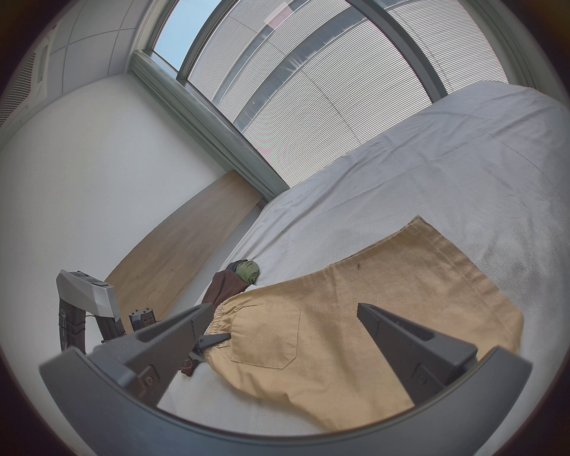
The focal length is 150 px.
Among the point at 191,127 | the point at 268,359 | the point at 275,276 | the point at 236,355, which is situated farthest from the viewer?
the point at 191,127

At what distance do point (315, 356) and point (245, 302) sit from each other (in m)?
0.210

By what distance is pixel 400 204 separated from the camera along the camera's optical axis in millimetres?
284

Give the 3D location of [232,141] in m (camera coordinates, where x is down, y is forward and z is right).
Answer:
(-0.719, 1.140, -0.429)

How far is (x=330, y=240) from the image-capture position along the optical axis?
382 millimetres

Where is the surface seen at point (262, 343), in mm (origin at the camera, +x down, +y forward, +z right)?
(198, 224, -37)

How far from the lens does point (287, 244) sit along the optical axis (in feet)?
1.756

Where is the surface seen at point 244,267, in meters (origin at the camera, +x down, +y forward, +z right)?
(0.137, 0.518, -0.140)

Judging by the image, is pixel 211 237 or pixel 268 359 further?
pixel 211 237

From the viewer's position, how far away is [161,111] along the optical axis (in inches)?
41.52

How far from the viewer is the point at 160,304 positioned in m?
0.650

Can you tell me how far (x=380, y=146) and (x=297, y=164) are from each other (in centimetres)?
75.3

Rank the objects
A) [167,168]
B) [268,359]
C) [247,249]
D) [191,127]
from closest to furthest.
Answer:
[268,359] → [247,249] → [167,168] → [191,127]

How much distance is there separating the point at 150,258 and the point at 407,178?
3.914 feet

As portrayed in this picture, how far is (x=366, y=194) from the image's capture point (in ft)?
1.333

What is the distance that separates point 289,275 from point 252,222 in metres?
0.962

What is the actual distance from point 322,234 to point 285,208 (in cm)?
50.7

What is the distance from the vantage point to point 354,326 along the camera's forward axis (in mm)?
177

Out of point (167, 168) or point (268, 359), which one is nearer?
point (268, 359)

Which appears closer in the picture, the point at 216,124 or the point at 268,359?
the point at 268,359

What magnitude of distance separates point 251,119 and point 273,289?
1.355 m

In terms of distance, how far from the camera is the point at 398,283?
0.577 ft

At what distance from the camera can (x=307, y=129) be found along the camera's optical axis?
3.370 feet
